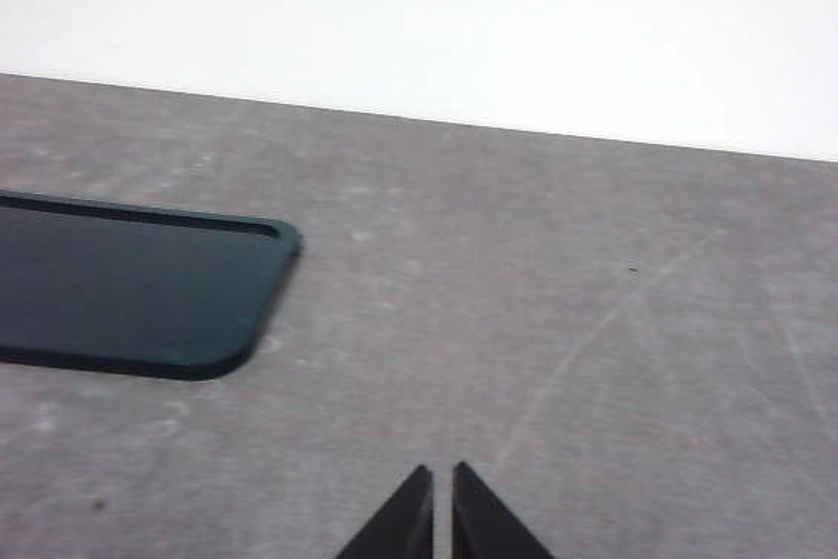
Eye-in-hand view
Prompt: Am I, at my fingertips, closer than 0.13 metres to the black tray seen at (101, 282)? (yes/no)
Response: no

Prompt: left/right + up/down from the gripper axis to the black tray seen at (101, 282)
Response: 0.184 metres left, 0.037 metres down

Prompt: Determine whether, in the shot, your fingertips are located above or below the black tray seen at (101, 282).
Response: below

